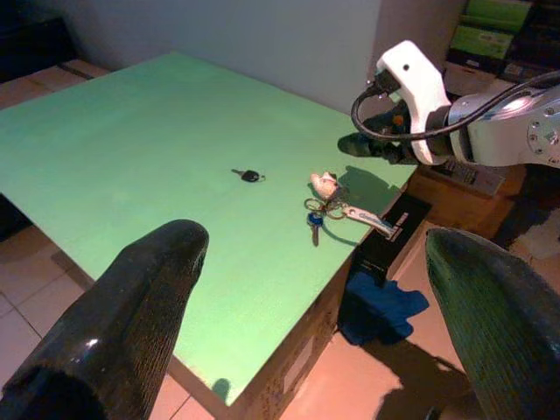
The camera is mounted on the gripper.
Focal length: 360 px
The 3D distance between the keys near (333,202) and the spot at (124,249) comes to 386 mm.
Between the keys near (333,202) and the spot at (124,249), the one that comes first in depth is the spot at (124,249).
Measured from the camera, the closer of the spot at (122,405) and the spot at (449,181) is the spot at (122,405).
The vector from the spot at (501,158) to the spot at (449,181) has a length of 797 mm.
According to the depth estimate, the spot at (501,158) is 274 mm from the camera.
